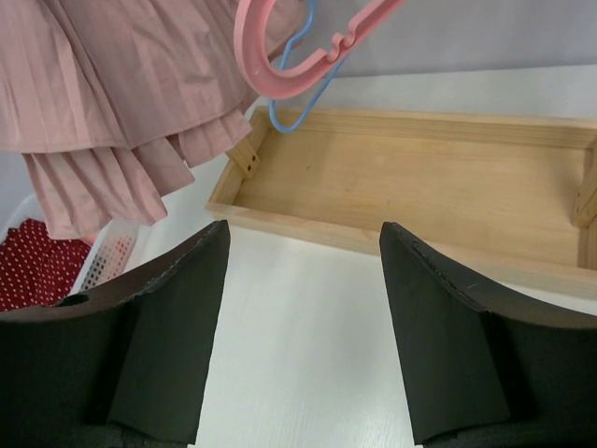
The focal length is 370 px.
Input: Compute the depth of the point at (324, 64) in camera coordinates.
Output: Somewhere near 21.2cm.
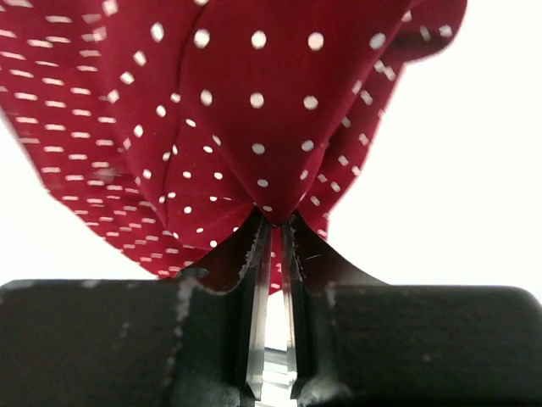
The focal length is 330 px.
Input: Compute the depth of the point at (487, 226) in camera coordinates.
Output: Somewhere near 20.9cm.
